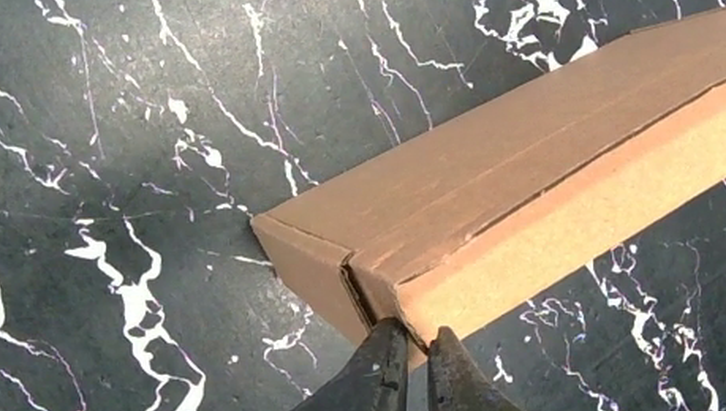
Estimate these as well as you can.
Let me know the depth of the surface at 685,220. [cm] ~34cm
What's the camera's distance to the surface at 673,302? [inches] ~14in
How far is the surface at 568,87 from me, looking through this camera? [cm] ~25cm
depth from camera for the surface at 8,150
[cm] ~25cm
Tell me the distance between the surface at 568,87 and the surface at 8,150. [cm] ~20cm
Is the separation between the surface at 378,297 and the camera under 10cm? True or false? false
